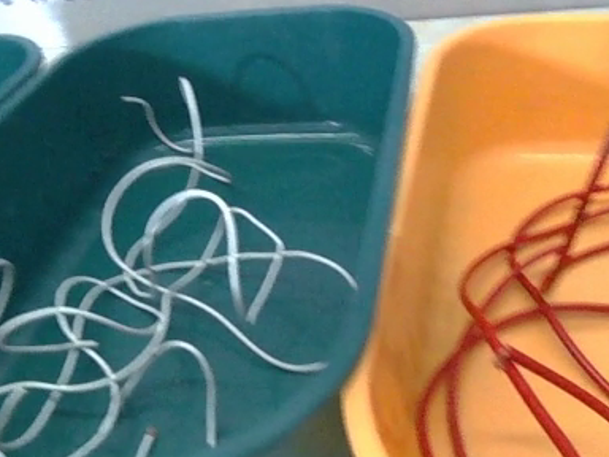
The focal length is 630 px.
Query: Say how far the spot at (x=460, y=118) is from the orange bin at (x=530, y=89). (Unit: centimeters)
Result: 3.5
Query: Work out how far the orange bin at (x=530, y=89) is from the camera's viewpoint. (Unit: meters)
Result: 0.278
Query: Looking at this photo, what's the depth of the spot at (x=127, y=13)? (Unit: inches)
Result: 18.5
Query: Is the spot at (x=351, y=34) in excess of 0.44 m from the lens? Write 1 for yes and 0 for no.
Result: 0
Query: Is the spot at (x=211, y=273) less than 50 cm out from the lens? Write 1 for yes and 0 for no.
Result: 1
